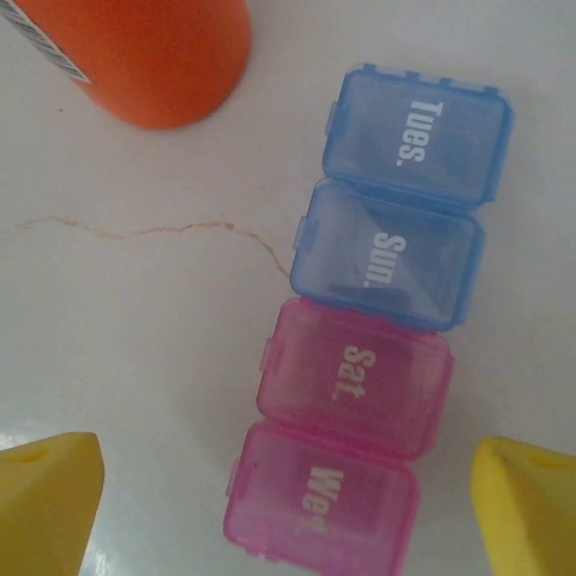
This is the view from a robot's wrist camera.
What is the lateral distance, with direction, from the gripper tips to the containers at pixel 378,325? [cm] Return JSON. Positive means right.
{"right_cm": 2.0}
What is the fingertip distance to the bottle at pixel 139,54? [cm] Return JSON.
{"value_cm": 9.0}
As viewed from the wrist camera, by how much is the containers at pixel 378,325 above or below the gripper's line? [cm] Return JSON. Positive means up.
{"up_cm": 1.9}
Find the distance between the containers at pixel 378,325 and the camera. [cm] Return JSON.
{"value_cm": 10.3}
